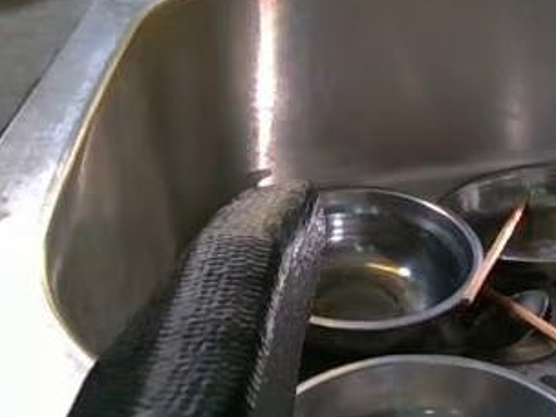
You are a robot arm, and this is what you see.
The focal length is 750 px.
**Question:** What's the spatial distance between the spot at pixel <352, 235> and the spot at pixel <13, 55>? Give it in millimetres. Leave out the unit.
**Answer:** 261

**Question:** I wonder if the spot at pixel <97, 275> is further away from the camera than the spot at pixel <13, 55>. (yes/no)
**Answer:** No.

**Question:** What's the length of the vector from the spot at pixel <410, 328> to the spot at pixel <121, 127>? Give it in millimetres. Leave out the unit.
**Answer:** 202

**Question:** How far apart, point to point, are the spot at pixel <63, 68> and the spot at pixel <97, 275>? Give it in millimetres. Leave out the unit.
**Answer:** 118

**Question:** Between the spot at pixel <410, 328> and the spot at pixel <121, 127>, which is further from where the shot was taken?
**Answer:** spot at pixel <410, 328>

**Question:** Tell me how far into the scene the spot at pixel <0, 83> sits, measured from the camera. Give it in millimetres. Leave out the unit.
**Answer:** 324

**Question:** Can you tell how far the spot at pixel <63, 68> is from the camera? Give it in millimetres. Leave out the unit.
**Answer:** 335

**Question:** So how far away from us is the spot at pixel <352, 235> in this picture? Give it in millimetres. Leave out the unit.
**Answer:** 532

